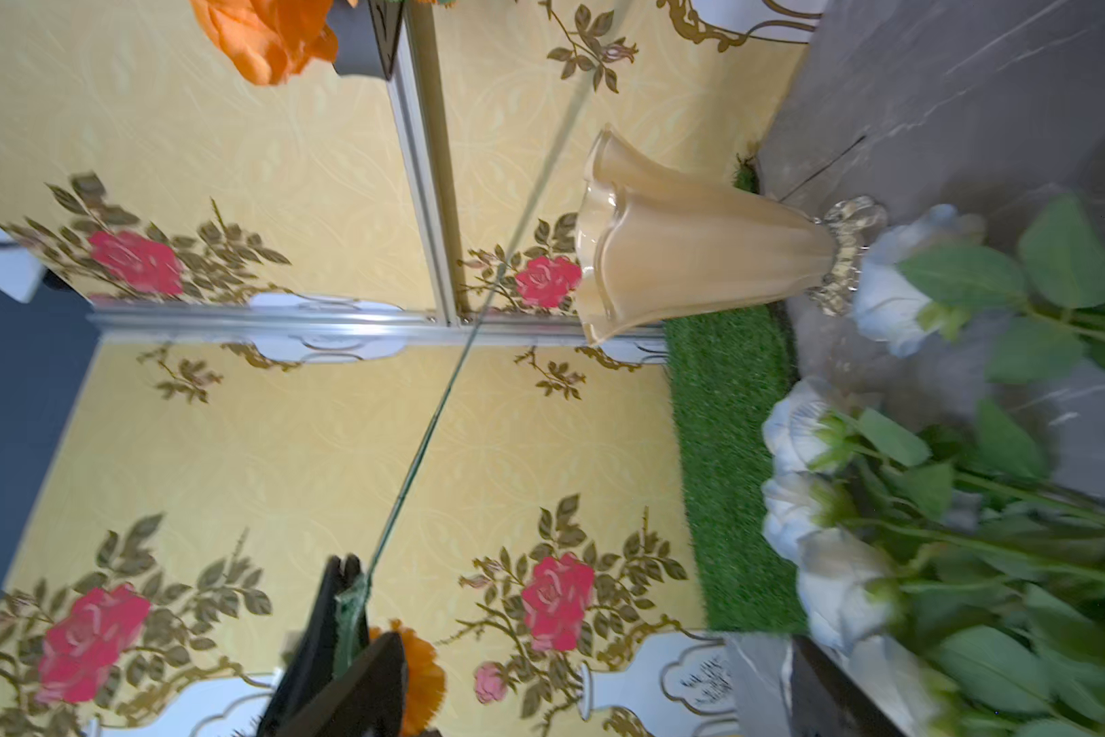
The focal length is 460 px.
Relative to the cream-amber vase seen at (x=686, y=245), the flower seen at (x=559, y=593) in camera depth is farther.
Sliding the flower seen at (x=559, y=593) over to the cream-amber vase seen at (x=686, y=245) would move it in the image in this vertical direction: up.
